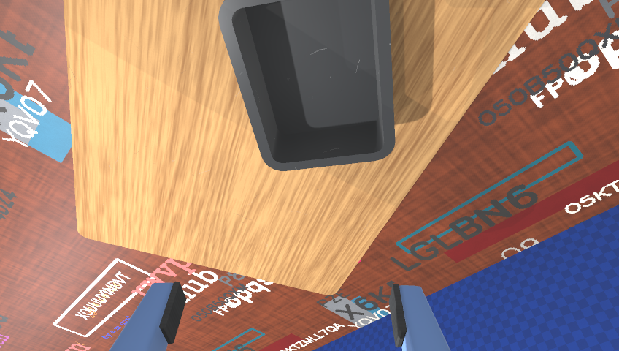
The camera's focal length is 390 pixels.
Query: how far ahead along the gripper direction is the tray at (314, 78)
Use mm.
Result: 159 mm
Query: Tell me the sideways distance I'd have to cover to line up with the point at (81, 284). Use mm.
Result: left by 243 mm
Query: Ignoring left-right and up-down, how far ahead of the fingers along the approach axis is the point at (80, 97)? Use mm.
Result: 165 mm
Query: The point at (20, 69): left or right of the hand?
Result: left
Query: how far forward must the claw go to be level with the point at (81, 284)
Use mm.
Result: 167 mm
